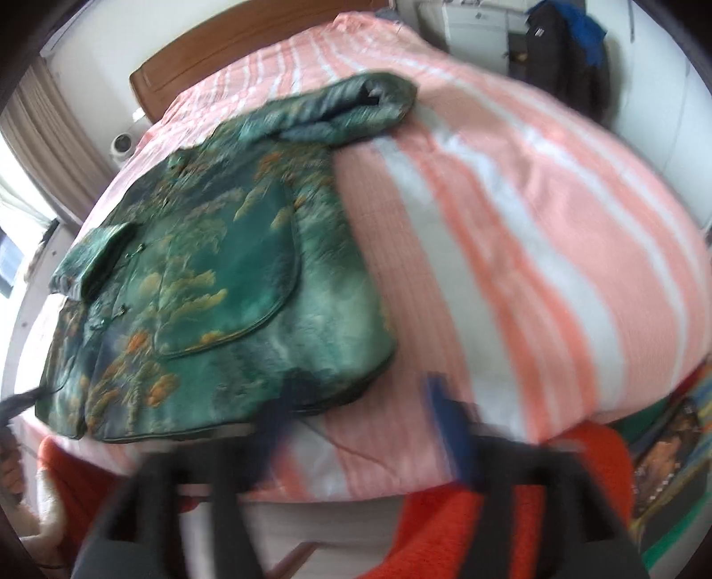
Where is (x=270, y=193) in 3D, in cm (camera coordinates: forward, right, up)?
(22.1, -7.7, 9.9)

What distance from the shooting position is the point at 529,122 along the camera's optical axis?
0.261 metres

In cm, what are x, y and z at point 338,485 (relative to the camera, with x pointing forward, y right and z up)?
(13.5, -1.1, -10.5)

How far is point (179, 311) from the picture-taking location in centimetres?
17.9

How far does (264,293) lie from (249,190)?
139 millimetres

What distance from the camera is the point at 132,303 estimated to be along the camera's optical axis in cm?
20.9

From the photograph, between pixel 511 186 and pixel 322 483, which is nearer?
pixel 322 483

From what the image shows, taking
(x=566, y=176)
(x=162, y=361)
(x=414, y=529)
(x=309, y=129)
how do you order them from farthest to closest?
(x=309, y=129) → (x=566, y=176) → (x=162, y=361) → (x=414, y=529)

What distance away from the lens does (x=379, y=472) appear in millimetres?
134

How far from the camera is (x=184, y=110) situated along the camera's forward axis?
100.2 cm

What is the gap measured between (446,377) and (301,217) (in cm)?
14.9

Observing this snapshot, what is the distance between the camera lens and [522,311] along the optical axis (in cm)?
15.8

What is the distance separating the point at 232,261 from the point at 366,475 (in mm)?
170

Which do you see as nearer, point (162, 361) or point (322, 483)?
point (322, 483)

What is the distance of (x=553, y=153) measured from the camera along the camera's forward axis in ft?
0.733

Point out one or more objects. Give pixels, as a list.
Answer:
- orange cloth (440,531)

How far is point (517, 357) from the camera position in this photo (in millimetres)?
144

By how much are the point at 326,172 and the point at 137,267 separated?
0.240m
